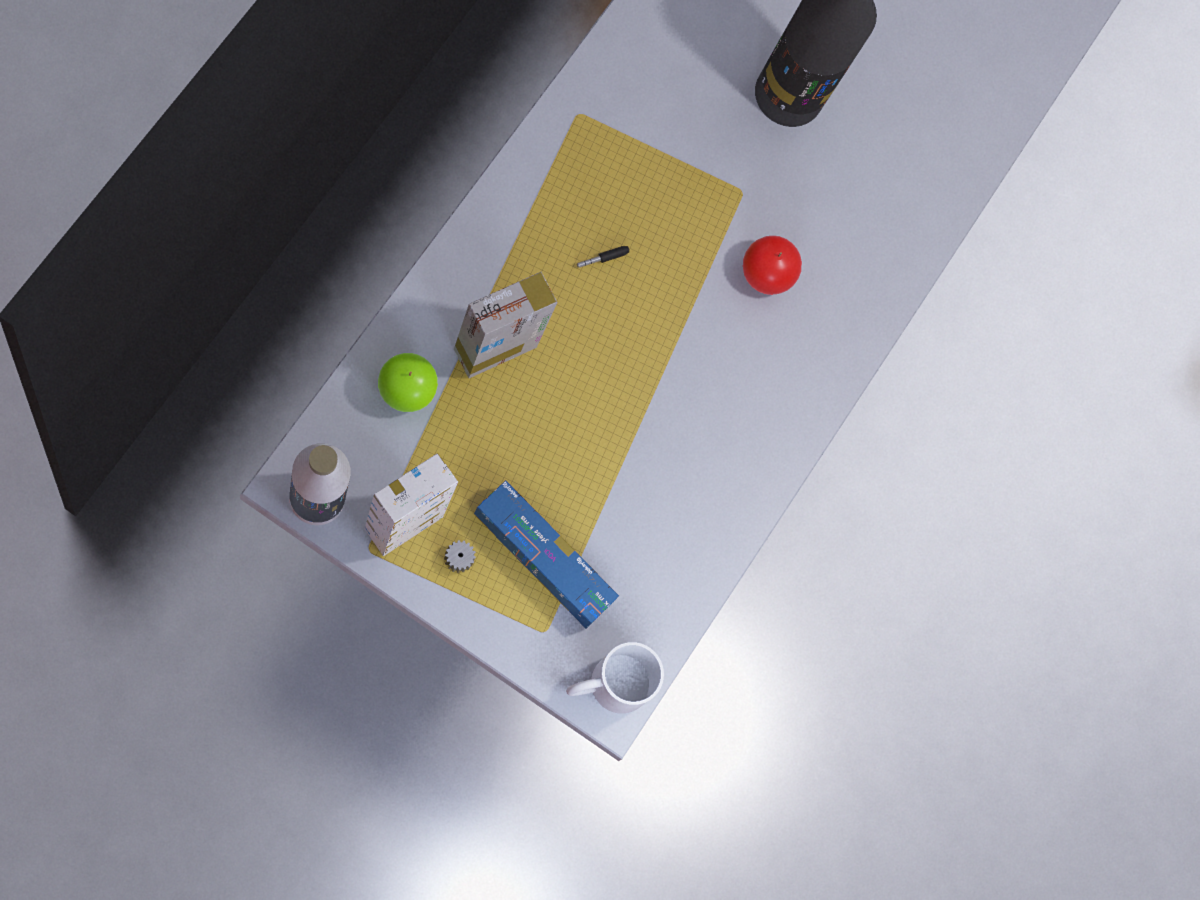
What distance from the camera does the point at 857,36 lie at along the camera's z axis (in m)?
2.438

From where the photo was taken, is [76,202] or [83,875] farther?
[76,202]

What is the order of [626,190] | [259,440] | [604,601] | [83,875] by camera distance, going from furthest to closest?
1. [259,440]
2. [83,875]
3. [626,190]
4. [604,601]

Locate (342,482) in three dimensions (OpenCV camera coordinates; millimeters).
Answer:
(-277, 35, 2321)

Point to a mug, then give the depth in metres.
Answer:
(624,678), 2.457 metres

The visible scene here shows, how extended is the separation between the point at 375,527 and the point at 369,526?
0.030 m

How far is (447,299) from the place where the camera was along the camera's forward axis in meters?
2.539

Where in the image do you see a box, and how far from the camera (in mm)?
[545,554], 2440 mm

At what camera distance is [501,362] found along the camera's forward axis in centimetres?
252.2

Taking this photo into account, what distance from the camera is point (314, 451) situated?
227.7 centimetres

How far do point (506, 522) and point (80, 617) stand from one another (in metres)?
1.045

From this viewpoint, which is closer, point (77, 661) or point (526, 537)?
point (526, 537)

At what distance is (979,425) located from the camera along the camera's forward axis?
3537 mm

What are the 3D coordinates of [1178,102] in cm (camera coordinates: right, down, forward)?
(100.5, -60.4, 374.6)

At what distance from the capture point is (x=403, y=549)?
2456 millimetres

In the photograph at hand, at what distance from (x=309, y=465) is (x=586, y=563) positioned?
352 millimetres

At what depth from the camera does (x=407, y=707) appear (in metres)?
3.271

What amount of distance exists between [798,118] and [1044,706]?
123.0cm

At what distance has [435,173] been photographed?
3.491 meters
